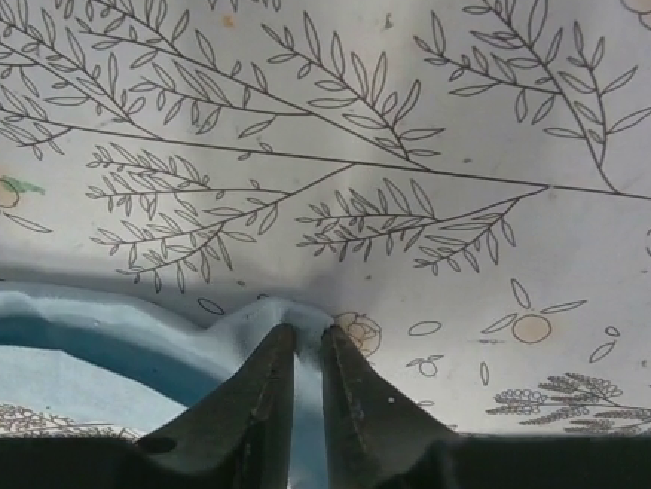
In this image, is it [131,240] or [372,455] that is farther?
[131,240]

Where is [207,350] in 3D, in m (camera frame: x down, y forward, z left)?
(0.028, 0.151, 0.031)

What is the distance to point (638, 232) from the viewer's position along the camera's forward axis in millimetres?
125

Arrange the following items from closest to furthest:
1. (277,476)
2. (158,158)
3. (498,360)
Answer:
(277,476) < (158,158) < (498,360)

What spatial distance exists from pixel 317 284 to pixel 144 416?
6.8 centimetres

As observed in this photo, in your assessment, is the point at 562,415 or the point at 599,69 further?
the point at 562,415

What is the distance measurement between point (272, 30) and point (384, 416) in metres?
0.073

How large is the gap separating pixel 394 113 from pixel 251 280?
0.178 ft

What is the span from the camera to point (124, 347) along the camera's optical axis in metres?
0.154

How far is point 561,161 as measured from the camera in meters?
0.118

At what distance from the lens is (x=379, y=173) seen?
4.88 inches

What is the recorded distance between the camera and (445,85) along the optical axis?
0.112m

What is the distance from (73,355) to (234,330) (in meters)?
0.045

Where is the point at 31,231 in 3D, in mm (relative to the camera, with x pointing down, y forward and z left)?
(-3, 143, 73)

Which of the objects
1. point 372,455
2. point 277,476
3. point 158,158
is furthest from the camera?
point 158,158

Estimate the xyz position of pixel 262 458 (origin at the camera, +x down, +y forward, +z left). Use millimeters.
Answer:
(30, 81, 9)

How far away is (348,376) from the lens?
0.104m

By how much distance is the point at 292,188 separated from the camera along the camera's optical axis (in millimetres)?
128

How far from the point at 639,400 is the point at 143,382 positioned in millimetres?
131

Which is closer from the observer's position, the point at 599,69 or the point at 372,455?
the point at 372,455

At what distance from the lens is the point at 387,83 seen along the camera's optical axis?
113mm

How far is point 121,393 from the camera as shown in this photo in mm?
159
